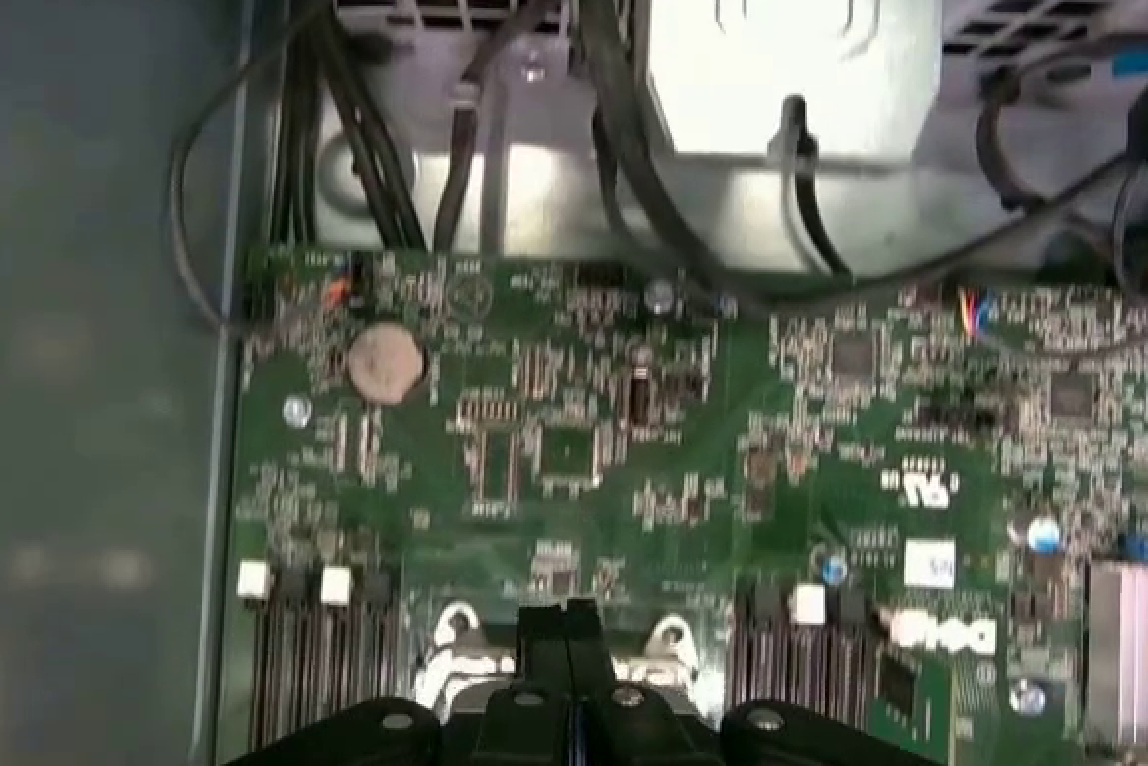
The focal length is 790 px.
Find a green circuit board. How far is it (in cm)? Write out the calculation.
Position in the image: (847, 510)
Opposite edges: (232, 502), (1126, 533)
Size in the image = sqrt((1126 - 232)^2 + (533 - 502)^2) = 895 px
Real size ≈ 23.5 cm
Distance from the camera = focal length * real size / size in the image = 790 * 23.5 / 895 = 20.7 cm
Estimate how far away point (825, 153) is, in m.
0.128
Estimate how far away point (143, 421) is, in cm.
16.7
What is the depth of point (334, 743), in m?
0.094
